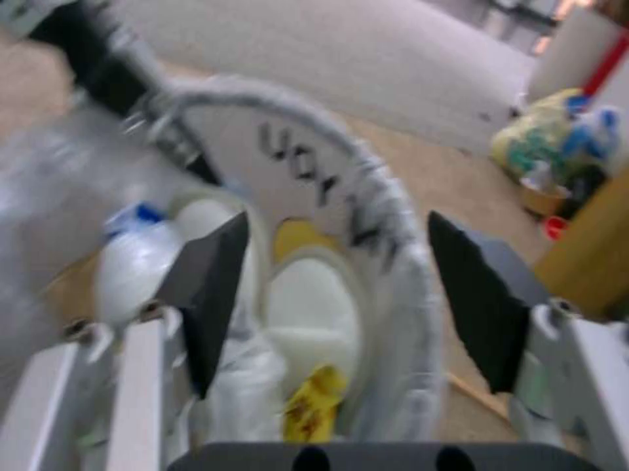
[request] Hey, which is nearer the camera, the point at (498, 87) or the point at (461, 400)?
(A) the point at (498, 87) (B) the point at (461, 400)
[reply] B
[request] Compute the depth of the point at (181, 152) in camera coordinates.
(A) 21.0 centimetres (B) 40.5 centimetres
[reply] A
[request] Camera distance of the point at (364, 231)?
(A) 9.4 centimetres (B) 20.8 centimetres (C) 14.0 centimetres
[reply] B
